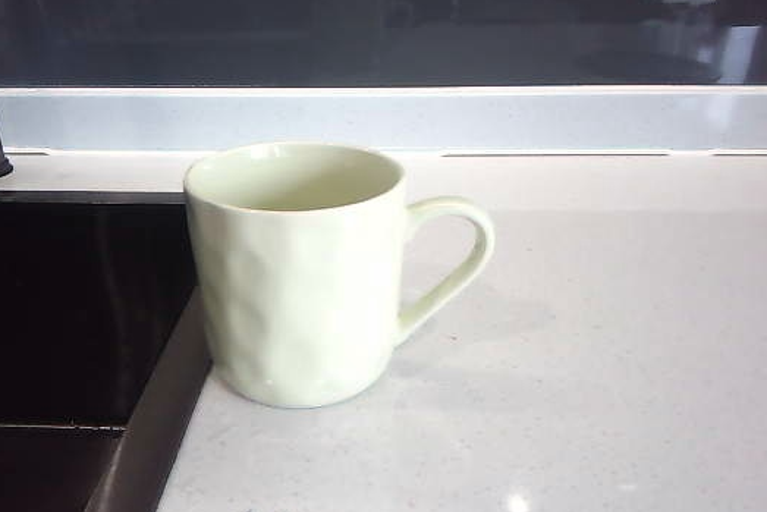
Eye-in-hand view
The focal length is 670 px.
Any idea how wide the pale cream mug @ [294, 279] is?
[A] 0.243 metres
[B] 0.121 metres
[B] 0.121 metres

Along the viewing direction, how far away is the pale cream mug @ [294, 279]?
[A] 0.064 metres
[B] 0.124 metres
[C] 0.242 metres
[C] 0.242 metres

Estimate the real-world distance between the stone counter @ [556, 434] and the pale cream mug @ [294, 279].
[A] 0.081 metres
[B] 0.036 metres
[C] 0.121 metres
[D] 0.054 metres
[C] 0.121 metres

